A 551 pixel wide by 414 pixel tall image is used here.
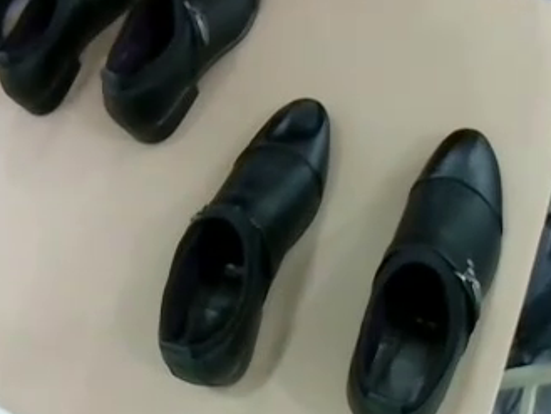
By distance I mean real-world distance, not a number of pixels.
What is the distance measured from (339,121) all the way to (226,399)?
0.279 m

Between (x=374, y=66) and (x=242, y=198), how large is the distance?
0.215 m

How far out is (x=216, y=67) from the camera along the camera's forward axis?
0.639m

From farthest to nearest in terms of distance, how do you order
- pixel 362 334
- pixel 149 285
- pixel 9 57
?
pixel 9 57 → pixel 149 285 → pixel 362 334

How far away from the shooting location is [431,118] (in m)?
0.566

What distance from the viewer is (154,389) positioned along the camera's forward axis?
0.513 metres

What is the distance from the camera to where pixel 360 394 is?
0.400 metres

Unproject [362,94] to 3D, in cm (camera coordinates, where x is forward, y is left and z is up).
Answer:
(59.0, -8.4, 11.1)

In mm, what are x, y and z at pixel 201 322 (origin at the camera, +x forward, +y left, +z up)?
(502, 63, -95)

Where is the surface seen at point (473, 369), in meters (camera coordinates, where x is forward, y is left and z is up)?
(0.466, -0.160, -0.132)

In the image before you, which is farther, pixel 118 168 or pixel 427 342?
pixel 118 168

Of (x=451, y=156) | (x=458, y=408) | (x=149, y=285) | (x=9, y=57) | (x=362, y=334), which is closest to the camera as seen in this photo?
(x=362, y=334)

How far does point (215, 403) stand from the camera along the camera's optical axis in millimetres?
498

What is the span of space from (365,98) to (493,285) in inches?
8.72

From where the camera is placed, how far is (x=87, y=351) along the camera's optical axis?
0.541 m

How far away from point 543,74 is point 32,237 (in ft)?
1.793

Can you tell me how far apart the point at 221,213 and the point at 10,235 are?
28.0cm

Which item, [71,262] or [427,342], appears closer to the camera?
[427,342]

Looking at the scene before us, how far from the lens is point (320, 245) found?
1.757 ft

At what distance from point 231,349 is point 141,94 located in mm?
248

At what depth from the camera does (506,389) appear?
1275mm

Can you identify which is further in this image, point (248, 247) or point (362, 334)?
point (248, 247)

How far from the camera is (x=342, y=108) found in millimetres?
589
